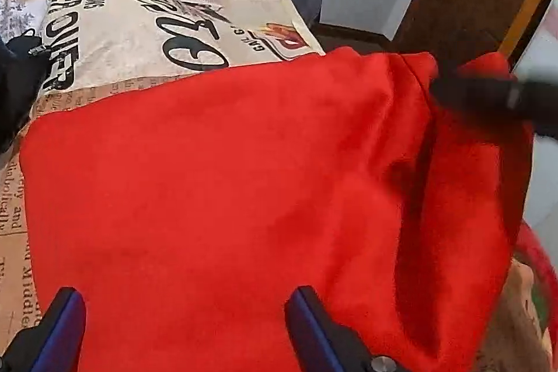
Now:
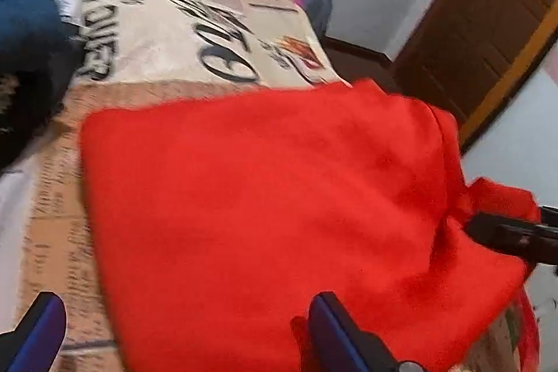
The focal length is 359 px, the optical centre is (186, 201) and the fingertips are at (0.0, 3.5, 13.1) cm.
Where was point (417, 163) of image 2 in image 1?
[400, 123]
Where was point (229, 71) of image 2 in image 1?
[195, 61]
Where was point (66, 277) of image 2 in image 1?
[21, 295]
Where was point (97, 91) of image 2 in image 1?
[59, 99]
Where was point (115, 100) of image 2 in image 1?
[74, 105]
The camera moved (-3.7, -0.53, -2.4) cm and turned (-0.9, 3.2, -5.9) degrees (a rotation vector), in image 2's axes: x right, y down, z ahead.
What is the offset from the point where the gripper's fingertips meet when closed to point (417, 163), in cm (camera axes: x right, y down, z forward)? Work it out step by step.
In image 1: (400, 123)
Lens distortion: too large to triangulate
Estimated depth ~ 18.1 cm
Right of the camera ~ 13.7 cm
Down from the camera ~ -2.3 cm
Offset = (right, down, depth) - fingertips = (13.7, -2.3, 18.1) - (0.0, 3.5, 13.1) = (13.7, -5.8, 5.0) cm
If I closed now, would that point be between the fingertips? no
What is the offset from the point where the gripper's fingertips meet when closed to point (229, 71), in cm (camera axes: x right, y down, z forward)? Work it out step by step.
In image 1: (195, 61)
Lens distortion: small
Corrected for the turn = (195, 61) rotated by (0.9, -3.2, 5.9) degrees = (190, 55)
Disparity in x = 190 - 229 = -39 px
Pixels from centre = 190 - 186 = 4 px
Depth = (focal length * move right - pixels from centre * move ahead) / disparity = (359 * (-3.7) - 4 * (-2.4)) / (-39) = (-1328.3 - (-9.6)) / (-39) = -1318.7 / (-39) = 33.8 cm
Right of the camera ~ 4.2 cm
Down from the camera ~ -12.9 cm
Offset = (right, down, depth) - fingertips = (4.2, -12.9, 33.8) - (0.0, 3.5, 13.1) = (4.2, -16.4, 20.7) cm
If I closed now, would that point be between the fingertips? no
